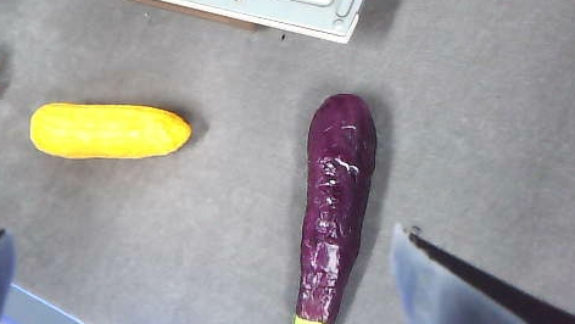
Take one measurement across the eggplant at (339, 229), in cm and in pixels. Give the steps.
True size ≈ 3.5 cm
Edge pixels: (303, 226), (361, 231)
Size in the image = sqrt((361 - 303)^2 + (231 - 226)^2) = 58 px
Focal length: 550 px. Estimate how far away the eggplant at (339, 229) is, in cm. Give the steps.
Depth = focal length * true size / size in the image = 550 * 3.5 / 58 = 33.2 cm
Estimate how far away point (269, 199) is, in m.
0.39
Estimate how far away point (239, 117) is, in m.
0.41
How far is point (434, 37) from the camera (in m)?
0.38
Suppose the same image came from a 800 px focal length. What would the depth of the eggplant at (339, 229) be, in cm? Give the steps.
Depth = focal length * true size / size in the image = 800 * 3.5 / 58 = 48.3 cm
